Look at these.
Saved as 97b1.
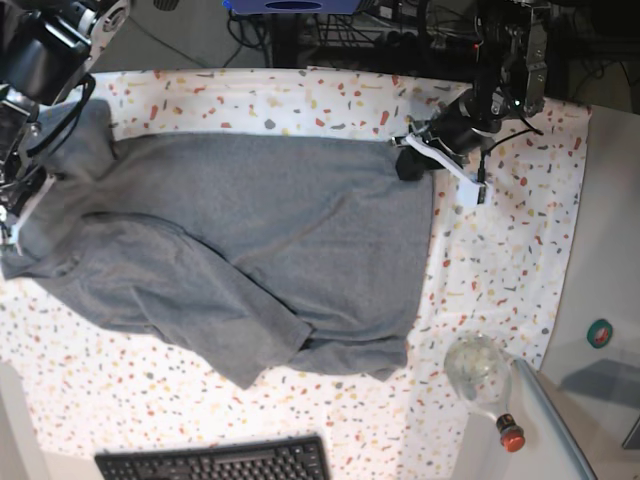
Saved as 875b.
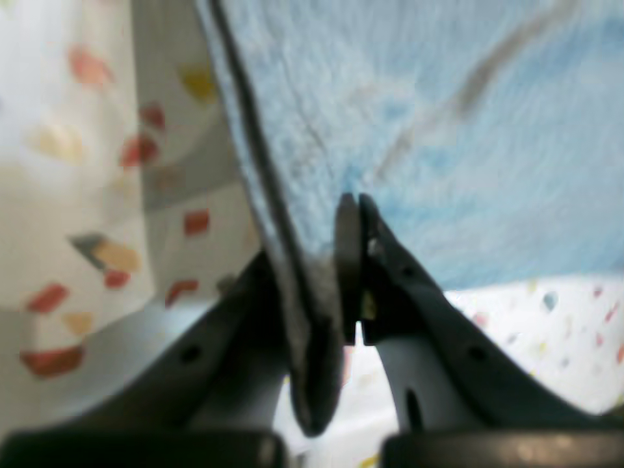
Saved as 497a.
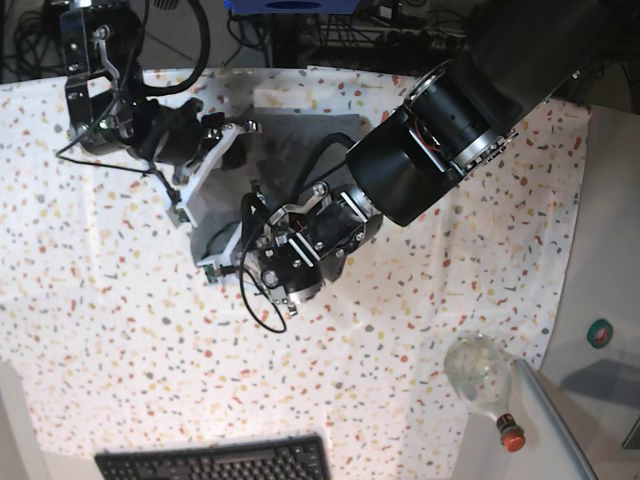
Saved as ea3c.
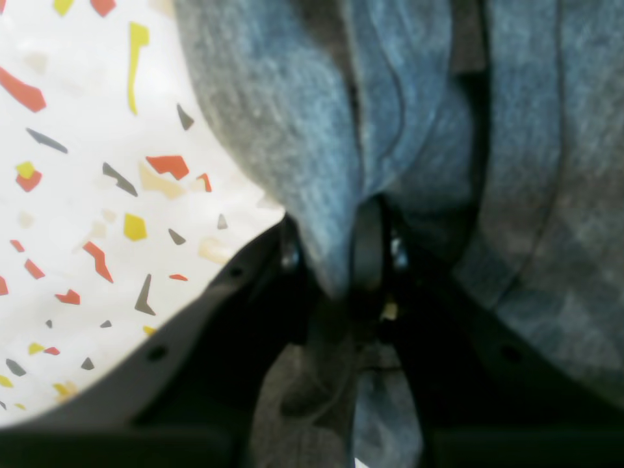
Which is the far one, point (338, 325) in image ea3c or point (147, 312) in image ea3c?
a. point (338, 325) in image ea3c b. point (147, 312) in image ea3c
b
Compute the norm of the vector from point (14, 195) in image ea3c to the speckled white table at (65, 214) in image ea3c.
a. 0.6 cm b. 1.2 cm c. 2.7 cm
c
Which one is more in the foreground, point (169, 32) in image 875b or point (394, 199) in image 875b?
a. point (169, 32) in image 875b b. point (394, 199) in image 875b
a
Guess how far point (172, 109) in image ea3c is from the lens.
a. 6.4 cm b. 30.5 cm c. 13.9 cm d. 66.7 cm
c
